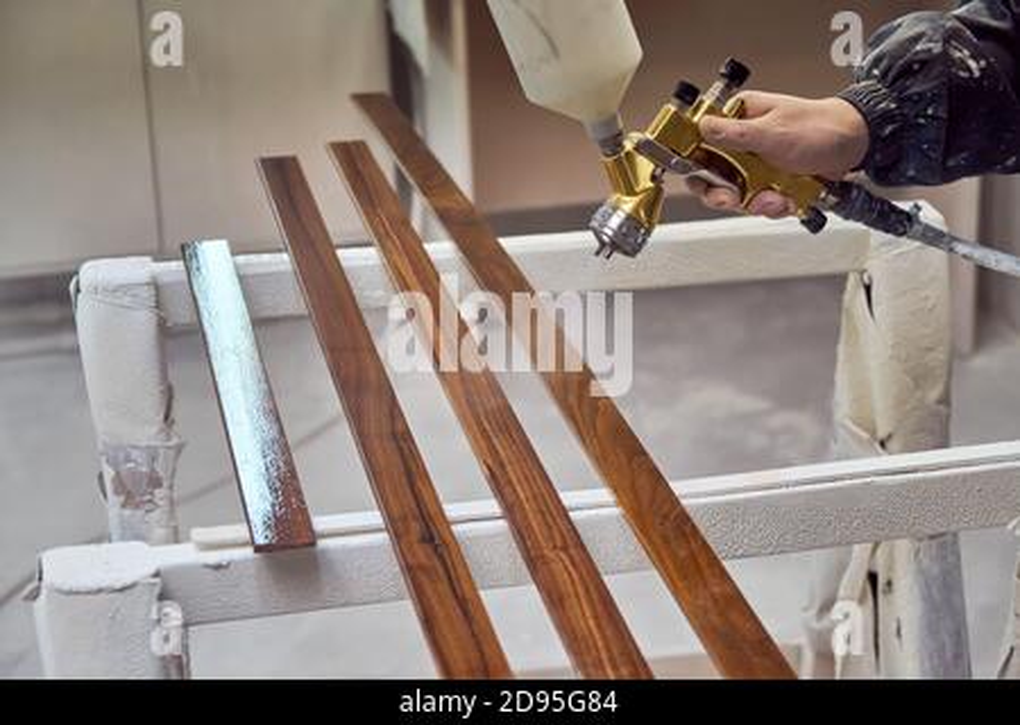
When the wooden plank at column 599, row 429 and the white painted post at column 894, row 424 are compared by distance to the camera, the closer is the wooden plank.
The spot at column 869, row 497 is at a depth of 6 feet.
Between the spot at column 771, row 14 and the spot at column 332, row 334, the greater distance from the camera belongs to the spot at column 771, row 14.
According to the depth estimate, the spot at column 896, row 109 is 6 feet from the camera.
